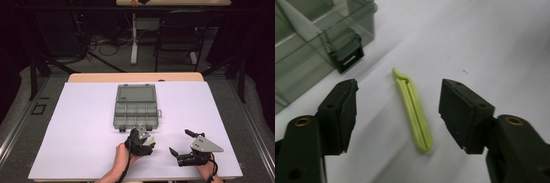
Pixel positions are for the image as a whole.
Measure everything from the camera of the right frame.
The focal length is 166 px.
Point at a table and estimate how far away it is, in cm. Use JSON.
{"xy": [494, 42], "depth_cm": 16.0}
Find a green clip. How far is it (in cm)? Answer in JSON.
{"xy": [413, 112], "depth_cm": 11.5}
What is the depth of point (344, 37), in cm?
11.6
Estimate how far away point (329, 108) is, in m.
0.066
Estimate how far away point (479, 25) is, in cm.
17.0
